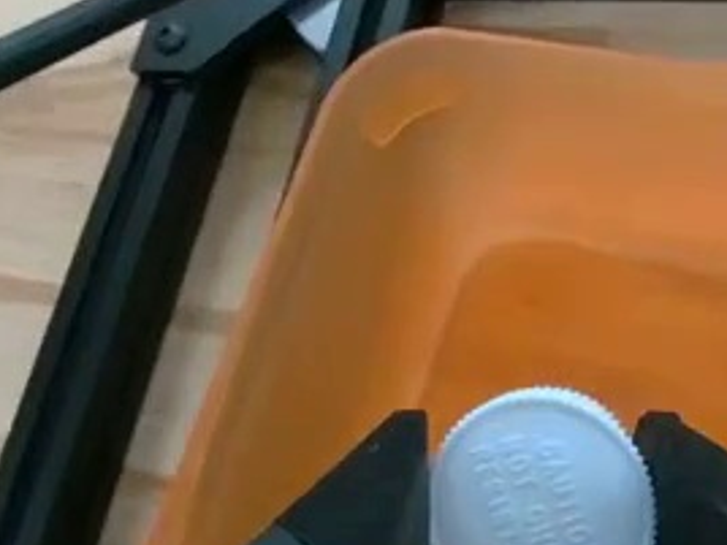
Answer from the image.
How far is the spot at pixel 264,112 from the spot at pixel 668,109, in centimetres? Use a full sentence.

The actual distance between the spot at pixel 264,112 and the spot at pixel 668,109 is close to 13cm.

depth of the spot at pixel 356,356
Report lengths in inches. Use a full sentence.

The spot at pixel 356,356 has a depth from the camera of 8in.

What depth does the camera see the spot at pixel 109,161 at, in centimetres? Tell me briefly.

The spot at pixel 109,161 sits 24cm from the camera.

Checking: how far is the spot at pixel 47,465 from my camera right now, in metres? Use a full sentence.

The camera is separated from the spot at pixel 47,465 by 0.22m.

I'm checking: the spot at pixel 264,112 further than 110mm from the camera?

Yep

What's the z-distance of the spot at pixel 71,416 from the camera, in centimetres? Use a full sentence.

Along the camera's viewing axis, the spot at pixel 71,416 is 22cm out.

